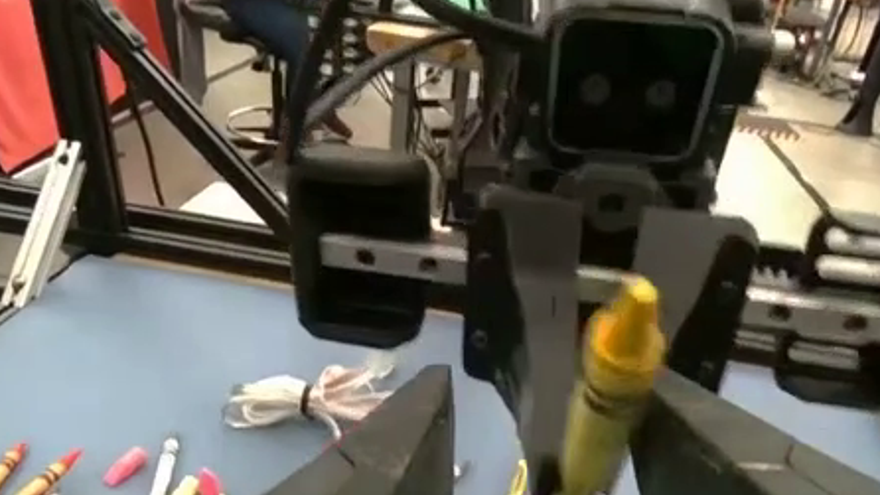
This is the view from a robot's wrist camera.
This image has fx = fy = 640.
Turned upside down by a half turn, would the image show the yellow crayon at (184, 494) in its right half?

Yes.

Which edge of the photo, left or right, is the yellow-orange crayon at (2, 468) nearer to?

Left.

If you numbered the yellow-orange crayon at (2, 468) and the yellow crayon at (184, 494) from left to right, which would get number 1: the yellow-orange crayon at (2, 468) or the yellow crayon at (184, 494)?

The yellow-orange crayon.

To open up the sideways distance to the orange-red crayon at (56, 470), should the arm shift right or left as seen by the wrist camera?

Right.

